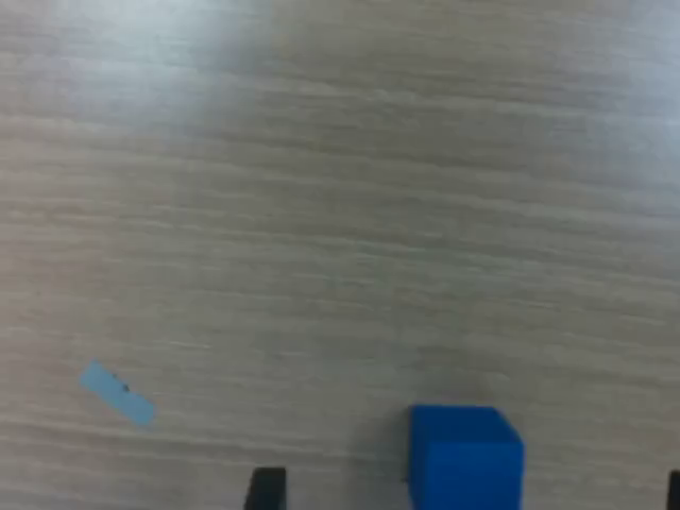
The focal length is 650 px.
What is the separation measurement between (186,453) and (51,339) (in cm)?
5.0

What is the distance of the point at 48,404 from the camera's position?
0.19 m

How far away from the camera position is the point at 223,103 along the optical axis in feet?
0.58

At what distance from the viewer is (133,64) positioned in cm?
17.5

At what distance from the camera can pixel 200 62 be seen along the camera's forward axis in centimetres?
17.5

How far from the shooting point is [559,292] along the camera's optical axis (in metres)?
0.18

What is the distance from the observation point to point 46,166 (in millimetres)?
179

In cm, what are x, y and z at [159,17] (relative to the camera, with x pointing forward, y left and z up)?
(17.4, 4.7, 6.4)

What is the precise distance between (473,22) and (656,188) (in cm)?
6.8

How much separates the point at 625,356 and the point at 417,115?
9.1cm

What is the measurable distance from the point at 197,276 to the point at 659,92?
13.6cm

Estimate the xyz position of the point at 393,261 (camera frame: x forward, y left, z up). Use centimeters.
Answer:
(18.3, -1.5, -0.1)

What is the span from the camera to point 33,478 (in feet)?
0.63

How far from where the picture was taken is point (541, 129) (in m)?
0.18

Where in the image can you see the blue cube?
(466, 458)
